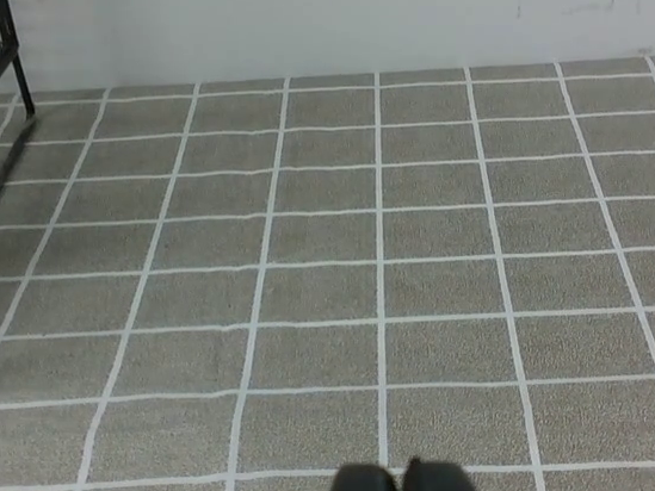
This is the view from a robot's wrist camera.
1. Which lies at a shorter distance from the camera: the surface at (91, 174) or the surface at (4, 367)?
the surface at (4, 367)
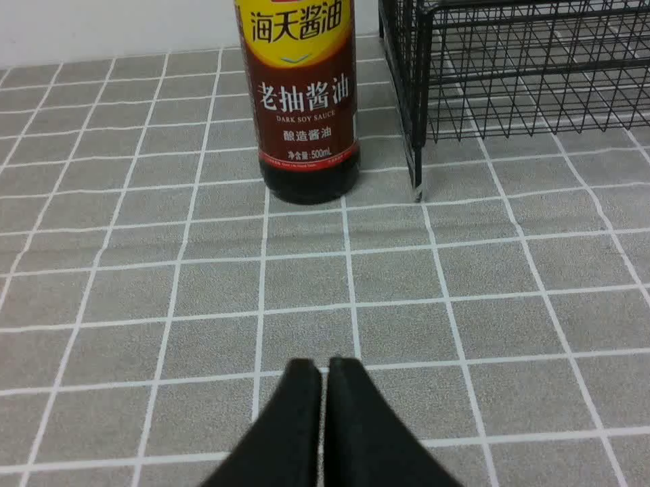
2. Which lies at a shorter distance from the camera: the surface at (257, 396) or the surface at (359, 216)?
the surface at (257, 396)
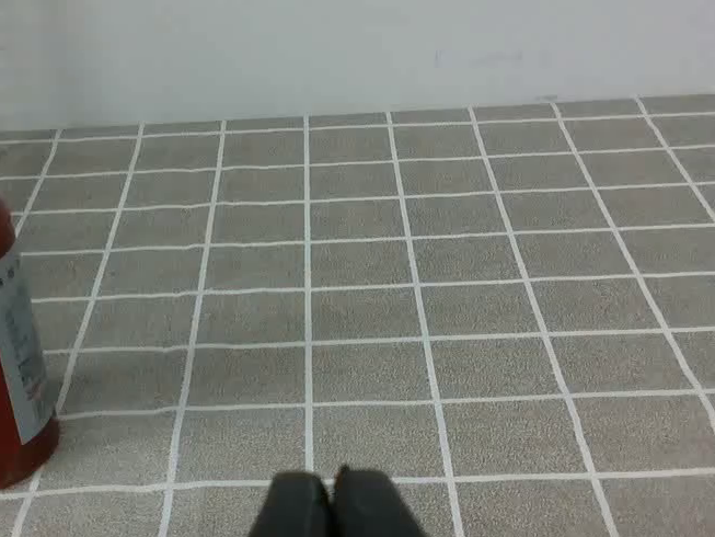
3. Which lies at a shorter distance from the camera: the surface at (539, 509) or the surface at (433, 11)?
the surface at (539, 509)
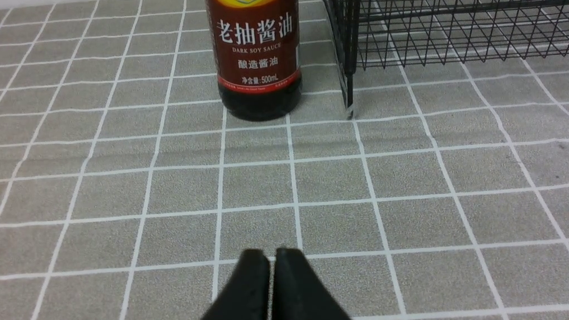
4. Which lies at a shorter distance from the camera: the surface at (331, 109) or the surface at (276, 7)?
the surface at (276, 7)
